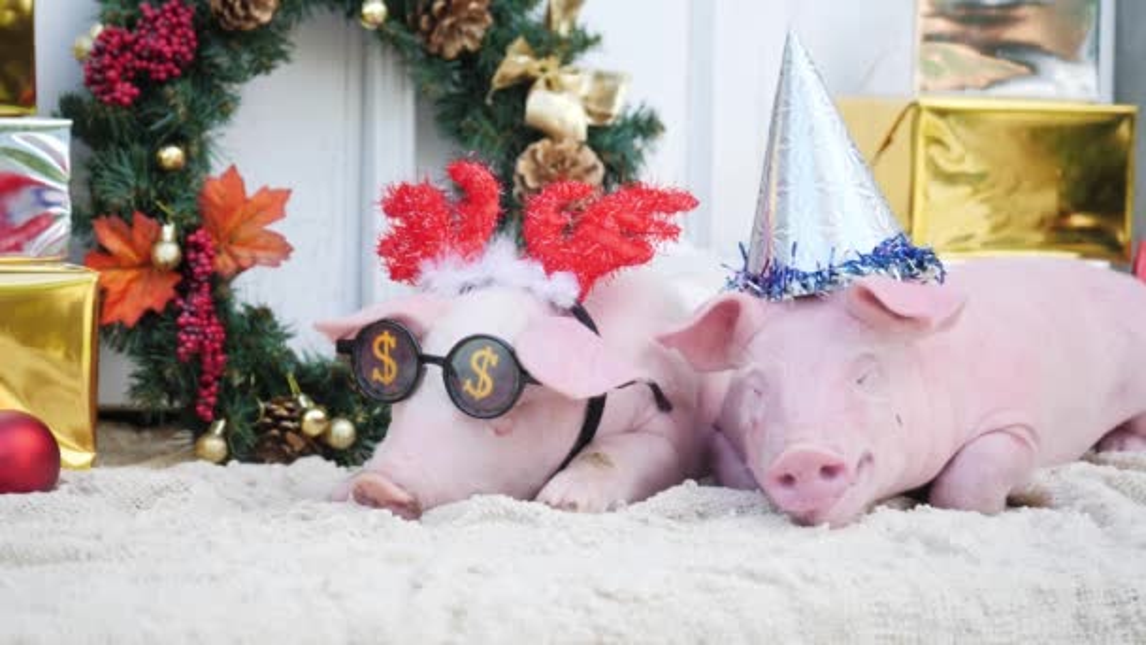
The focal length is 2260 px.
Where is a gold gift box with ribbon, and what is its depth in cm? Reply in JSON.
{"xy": [1001, 174], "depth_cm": 182.7}
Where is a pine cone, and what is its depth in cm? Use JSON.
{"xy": [555, 166], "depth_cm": 169.6}
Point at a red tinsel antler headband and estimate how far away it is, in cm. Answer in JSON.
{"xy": [547, 223], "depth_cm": 135.9}
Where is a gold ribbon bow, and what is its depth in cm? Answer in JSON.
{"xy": [560, 93], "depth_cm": 171.7}
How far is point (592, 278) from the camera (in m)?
1.354
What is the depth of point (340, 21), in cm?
179.0
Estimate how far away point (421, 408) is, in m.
1.288
